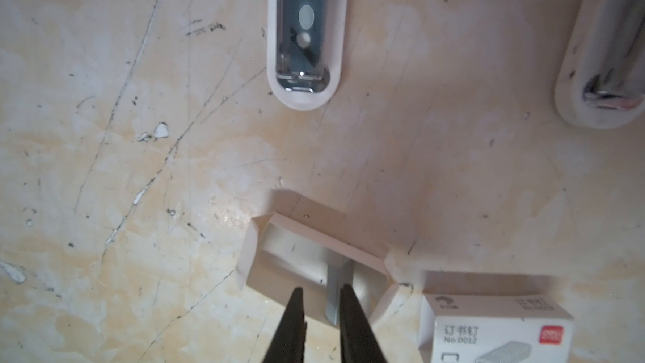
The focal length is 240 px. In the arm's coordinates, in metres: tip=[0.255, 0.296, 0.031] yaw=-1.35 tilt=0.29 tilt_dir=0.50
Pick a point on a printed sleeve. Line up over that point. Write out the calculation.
Printed sleeve: at (494, 340)
Where the gripper would land: (319, 281)
Offset right in the picture: about 0.073 m
Offset up in the picture: about -0.018 m
Picture right, in the arm's axes = (cos(yaw), sin(yaw)) = (cos(-1.35), sin(-1.35)) = (0.219, -0.976)
Picture up, in the arm's axes = (-sin(yaw), cos(yaw)) = (0.976, 0.219)
Move = offset right * picture right + offset up * picture up = 0.073 * (0.219, -0.976) + (-0.018) * (0.976, 0.219) = (-0.002, -0.075) m
Goal = tip + move = (0.255, 0.296) + (-0.002, -0.075) = (0.253, 0.221) m
Distance to move = sqrt((-0.002)^2 + (-0.075)^2) = 0.075 m
Lined up before the move (within 0.02 m)? 0.075 >= 0.02, so no
